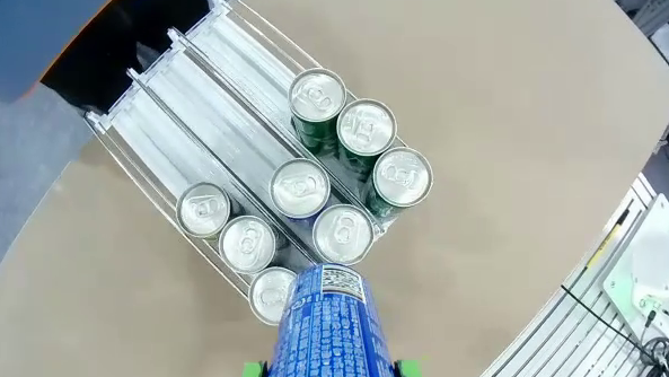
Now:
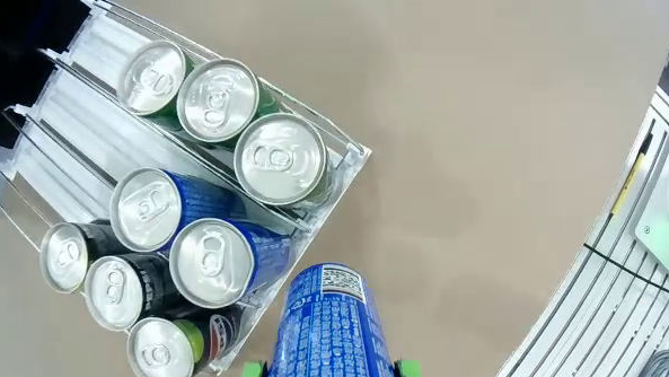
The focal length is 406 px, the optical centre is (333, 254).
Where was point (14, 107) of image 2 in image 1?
[129, 70]
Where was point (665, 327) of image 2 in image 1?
[617, 367]
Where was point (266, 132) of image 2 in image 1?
[397, 158]
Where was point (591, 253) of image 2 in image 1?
[566, 294]
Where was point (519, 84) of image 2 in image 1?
[539, 157]
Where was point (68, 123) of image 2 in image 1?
[177, 99]
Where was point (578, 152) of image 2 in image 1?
[571, 214]
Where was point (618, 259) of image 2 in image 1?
[587, 303]
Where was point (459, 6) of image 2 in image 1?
[509, 90]
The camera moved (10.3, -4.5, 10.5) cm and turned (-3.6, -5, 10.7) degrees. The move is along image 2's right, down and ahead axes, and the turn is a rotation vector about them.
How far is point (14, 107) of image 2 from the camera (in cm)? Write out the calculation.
In image 1: (129, 70)
Lens distortion: too large to triangulate
Depth ≈ 34.2 cm
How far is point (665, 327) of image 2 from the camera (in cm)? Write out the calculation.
In image 1: (617, 367)
Lens distortion: too large to triangulate
Depth ≈ 46.7 cm
